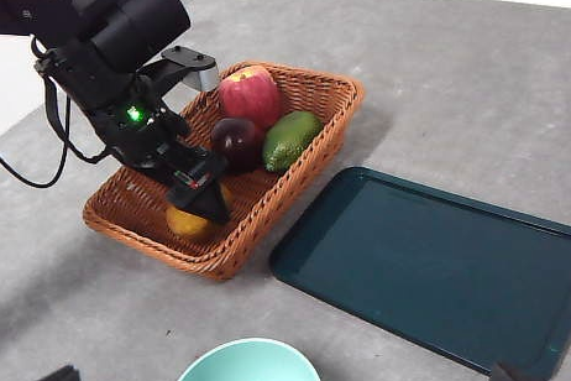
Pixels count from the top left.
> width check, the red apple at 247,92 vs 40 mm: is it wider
yes
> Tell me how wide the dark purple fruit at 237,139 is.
54 mm
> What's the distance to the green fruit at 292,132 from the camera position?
575 mm
